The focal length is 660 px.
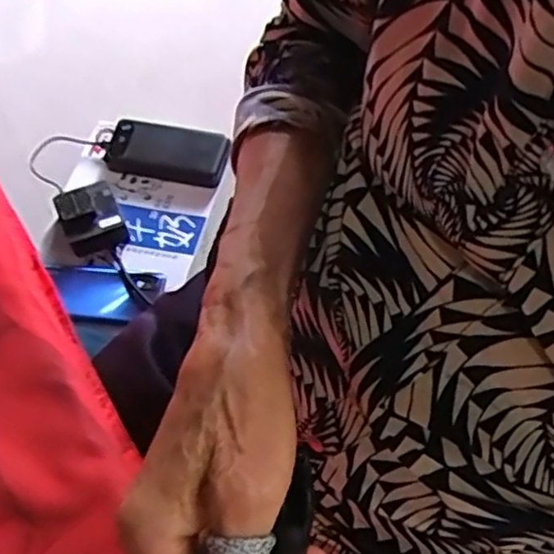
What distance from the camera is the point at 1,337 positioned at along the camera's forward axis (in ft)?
1.093

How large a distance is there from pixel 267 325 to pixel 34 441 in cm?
14.2

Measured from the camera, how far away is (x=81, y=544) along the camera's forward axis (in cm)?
28.3

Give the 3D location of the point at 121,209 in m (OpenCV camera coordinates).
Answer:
(-0.193, -0.082, 0.860)

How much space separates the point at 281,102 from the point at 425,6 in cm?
11.2

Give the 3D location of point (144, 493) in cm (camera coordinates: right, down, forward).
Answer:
(-4.5, 7.4, 21.9)

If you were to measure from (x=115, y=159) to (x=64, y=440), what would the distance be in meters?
0.646

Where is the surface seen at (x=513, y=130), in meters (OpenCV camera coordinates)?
(0.073, -0.045, 0.202)

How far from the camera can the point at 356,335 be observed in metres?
0.278

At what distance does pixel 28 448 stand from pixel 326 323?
0.152 m

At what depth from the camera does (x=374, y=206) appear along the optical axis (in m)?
0.298

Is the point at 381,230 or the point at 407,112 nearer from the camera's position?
the point at 407,112

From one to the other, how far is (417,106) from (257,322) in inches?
3.91

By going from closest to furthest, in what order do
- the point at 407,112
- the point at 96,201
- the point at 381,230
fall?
the point at 407,112 → the point at 381,230 → the point at 96,201

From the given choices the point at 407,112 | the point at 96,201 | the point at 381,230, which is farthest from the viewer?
the point at 96,201

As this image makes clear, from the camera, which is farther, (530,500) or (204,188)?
(204,188)

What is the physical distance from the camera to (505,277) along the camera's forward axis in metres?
0.220

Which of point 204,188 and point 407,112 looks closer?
point 407,112

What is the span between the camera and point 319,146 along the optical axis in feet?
1.090

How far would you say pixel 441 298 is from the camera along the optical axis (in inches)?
10.24

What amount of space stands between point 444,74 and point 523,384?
0.117 meters

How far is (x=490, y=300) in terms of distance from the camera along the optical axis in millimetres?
249

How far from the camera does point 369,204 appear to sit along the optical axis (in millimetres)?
299
